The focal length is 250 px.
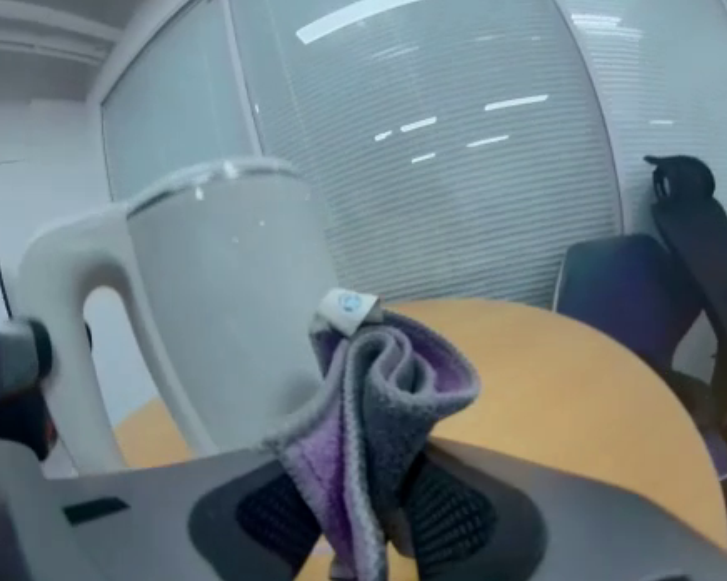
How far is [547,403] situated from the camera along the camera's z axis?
0.221m

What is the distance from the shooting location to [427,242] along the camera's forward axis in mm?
723

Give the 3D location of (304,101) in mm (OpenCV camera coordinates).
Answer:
(-192, -605, 700)

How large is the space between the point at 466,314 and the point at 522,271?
30.9 centimetres

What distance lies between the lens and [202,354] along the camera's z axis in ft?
0.373

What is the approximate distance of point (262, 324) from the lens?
0.124 meters

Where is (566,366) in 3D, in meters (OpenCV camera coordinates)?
(0.262, 0.095, 0.262)

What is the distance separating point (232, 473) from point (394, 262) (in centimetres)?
73.2

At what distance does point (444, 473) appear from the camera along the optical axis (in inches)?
2.36

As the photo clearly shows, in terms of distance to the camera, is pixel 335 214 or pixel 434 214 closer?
pixel 434 214

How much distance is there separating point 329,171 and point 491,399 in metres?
0.740

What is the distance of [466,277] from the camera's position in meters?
0.717

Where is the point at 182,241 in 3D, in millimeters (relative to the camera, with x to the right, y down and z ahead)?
(-84, -24, 104)

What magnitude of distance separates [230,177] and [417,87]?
29.79 inches

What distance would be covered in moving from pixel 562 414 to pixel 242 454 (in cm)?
28.5

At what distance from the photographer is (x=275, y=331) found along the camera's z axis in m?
0.128

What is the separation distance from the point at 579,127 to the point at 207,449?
3.249 feet

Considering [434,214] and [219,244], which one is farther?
[434,214]

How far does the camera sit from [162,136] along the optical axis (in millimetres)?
870

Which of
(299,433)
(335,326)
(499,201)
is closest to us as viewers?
(299,433)

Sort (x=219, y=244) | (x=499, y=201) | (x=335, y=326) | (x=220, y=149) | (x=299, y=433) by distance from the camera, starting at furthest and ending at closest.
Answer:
1. (x=220, y=149)
2. (x=499, y=201)
3. (x=219, y=244)
4. (x=335, y=326)
5. (x=299, y=433)

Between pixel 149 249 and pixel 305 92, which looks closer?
pixel 149 249

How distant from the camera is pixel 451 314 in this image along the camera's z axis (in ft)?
1.782
